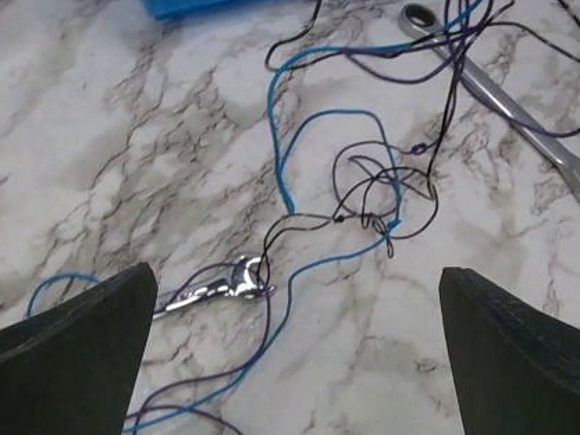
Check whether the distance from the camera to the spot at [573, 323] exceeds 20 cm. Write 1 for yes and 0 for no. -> 1
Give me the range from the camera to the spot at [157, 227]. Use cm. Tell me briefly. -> That's 31.9 cm.
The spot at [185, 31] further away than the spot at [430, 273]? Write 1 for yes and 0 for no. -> 1
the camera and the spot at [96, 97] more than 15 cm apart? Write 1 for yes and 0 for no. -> 1
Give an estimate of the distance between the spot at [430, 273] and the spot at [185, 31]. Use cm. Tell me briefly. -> 24.4 cm
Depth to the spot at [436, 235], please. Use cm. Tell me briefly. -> 35.2 cm or so.
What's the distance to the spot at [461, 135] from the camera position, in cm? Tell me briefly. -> 40.0 cm or so.
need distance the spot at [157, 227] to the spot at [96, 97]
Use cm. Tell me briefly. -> Just about 10.2 cm.
